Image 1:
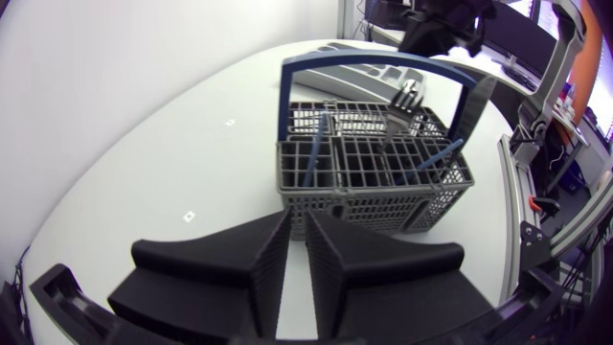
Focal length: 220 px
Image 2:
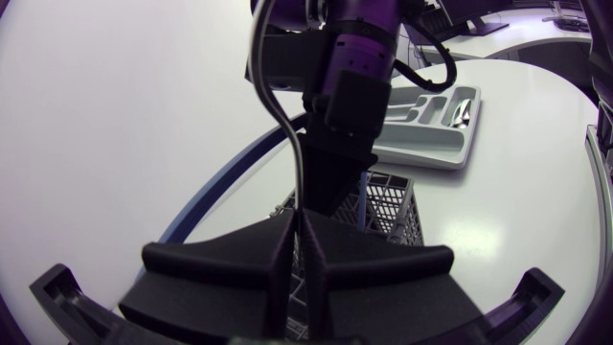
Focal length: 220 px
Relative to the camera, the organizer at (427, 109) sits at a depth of 40.6cm.
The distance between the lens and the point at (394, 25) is 12.5cm.
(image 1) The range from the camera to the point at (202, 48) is 59.1cm.
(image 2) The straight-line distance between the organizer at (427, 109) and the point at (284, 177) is 40.1cm.
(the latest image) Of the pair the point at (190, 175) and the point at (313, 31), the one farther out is the point at (190, 175).
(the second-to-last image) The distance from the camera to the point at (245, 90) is 55.9cm.
